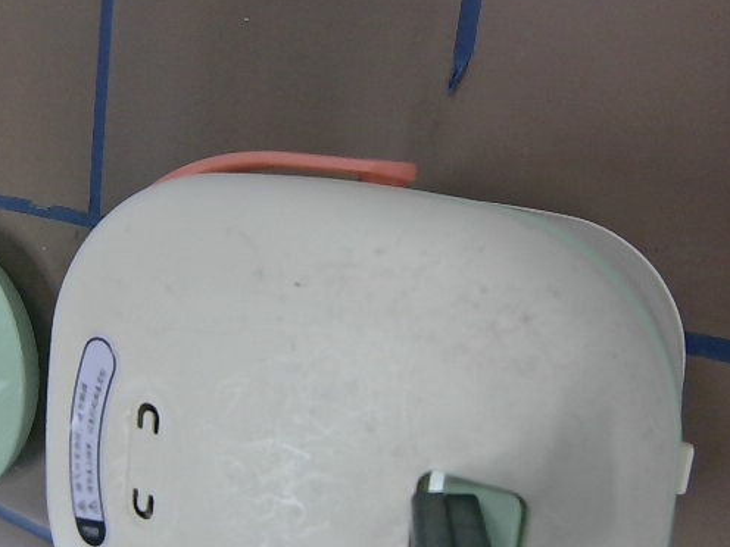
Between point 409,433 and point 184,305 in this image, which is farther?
point 184,305

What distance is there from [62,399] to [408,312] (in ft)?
0.386

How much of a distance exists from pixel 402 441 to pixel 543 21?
0.236 metres

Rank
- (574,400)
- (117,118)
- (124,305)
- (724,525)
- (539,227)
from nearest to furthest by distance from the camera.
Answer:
(574,400)
(539,227)
(124,305)
(724,525)
(117,118)

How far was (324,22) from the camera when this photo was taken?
1.220 feet

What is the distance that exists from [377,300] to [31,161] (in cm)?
41.3

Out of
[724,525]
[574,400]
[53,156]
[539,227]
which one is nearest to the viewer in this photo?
[574,400]

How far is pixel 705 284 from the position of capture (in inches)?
11.48

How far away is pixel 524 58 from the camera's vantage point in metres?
0.322

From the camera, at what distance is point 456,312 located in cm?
15.2

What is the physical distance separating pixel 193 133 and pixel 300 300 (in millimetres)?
282

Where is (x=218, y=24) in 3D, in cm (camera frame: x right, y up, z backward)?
(-8.5, 14.5, -40.5)

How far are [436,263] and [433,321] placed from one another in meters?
0.013

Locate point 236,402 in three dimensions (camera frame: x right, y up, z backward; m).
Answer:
(-0.033, -0.033, -0.176)

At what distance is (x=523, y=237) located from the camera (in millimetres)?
156

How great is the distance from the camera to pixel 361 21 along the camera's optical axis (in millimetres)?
361

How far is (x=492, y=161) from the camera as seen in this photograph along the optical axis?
0.333 meters

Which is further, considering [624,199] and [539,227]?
[624,199]

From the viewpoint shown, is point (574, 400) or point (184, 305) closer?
point (574, 400)

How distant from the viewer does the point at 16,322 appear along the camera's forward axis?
0.473 m

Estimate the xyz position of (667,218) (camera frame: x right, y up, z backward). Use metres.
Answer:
(0.133, 0.024, -0.297)

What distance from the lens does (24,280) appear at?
50.4cm
